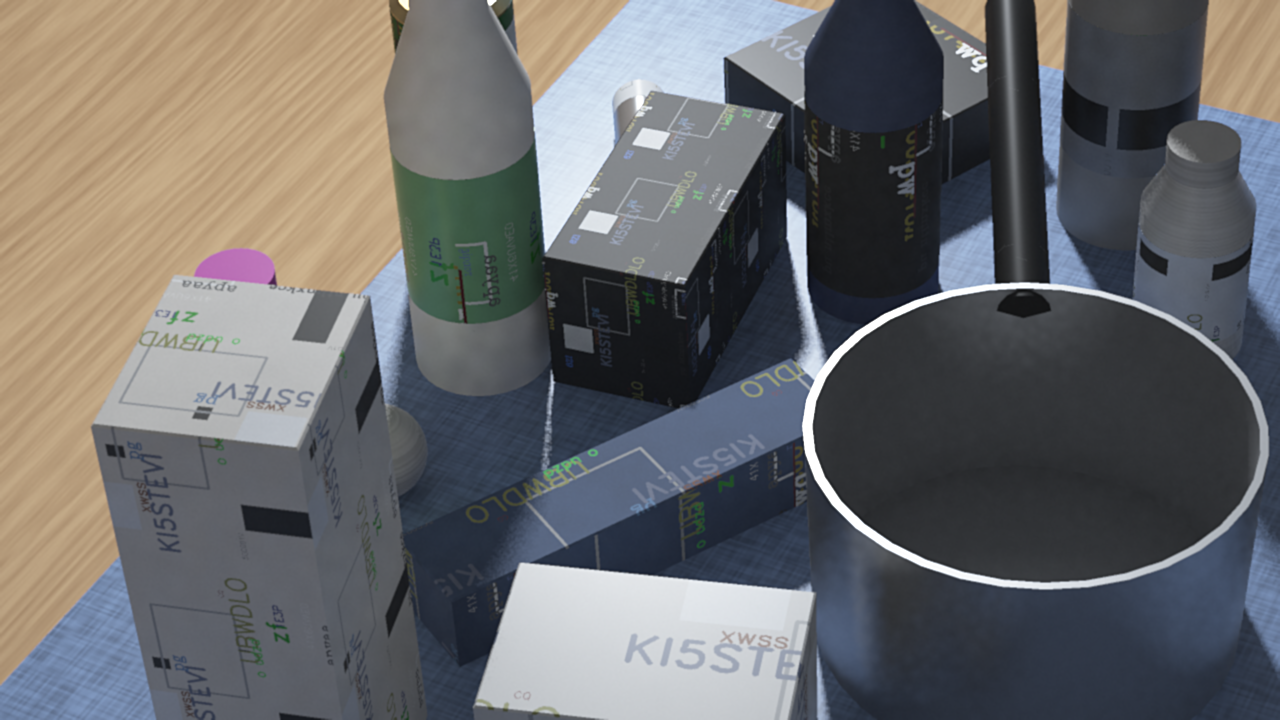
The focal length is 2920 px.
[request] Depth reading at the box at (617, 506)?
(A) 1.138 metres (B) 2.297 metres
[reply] (A)
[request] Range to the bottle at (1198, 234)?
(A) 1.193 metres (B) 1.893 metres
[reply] (A)
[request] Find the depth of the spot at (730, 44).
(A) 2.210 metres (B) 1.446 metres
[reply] (B)
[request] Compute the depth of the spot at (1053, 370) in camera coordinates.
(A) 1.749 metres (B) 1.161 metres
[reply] (B)
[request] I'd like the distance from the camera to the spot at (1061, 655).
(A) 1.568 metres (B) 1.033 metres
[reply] (B)
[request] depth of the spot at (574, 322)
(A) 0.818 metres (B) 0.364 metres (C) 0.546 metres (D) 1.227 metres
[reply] (D)
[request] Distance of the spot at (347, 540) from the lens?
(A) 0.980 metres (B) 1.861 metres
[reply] (A)
